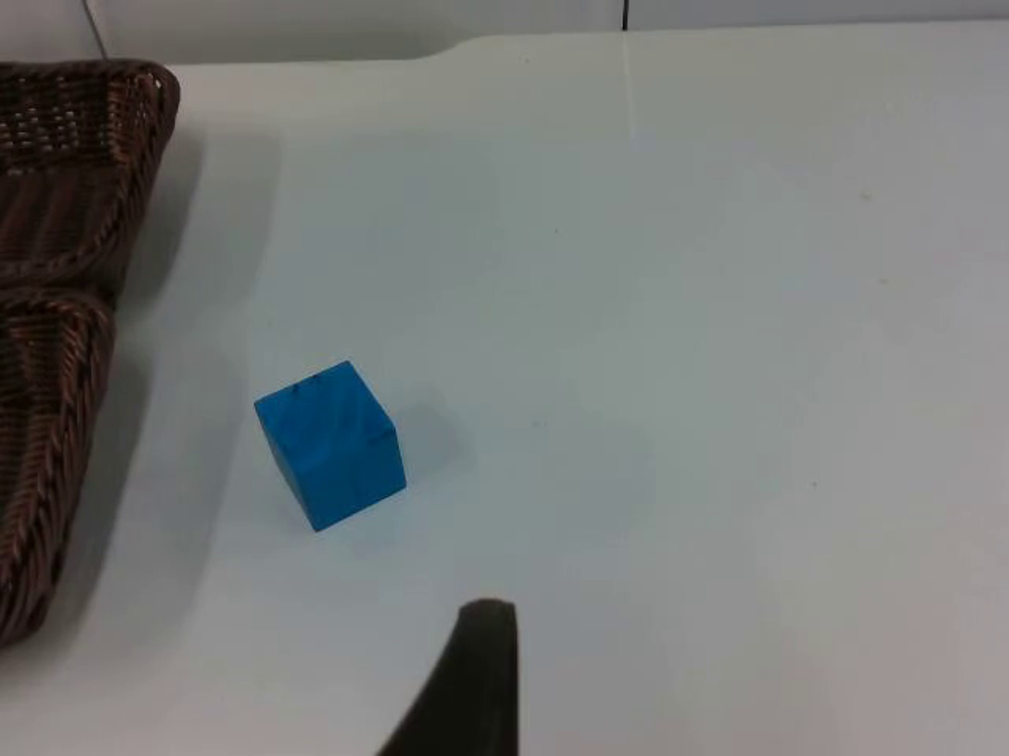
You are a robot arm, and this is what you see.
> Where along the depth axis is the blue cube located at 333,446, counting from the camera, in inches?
roughly 16.7 in
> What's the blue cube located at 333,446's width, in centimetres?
roughly 5.2 cm
